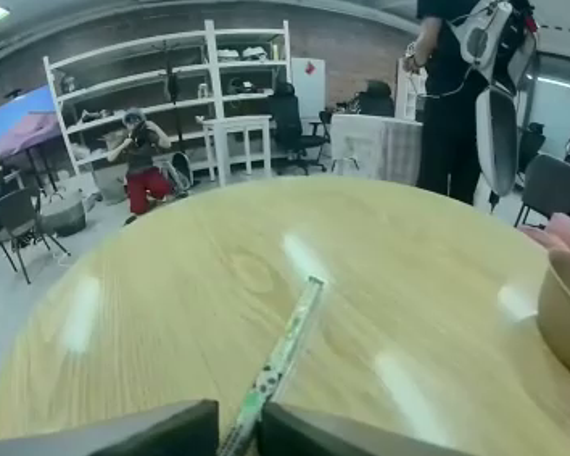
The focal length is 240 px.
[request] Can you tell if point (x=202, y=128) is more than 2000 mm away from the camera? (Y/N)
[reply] Y
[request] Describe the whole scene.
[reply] A gripper is at a round, light wood-grain table, with a thin green and white strip between its dark fingertips and part of a tan bowl-like object at the right edge. Behind the table, someone in red trousers crouches and seems to hold a camera, while a person in dark clothes stands near white and grey equipment. The room also has white shelving, office chairs and a brick wall.
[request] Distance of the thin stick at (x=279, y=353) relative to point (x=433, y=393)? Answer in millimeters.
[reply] 91 mm
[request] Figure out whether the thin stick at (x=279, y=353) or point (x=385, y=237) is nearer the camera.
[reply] The thin stick at (x=279, y=353)
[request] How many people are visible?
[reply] Two people are visible.
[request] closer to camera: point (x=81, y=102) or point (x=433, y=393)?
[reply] Point (x=433, y=393)
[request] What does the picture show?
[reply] A gripper's view of a thin, patterned green strip on a round wooden table in a cluttered workshop-like room.
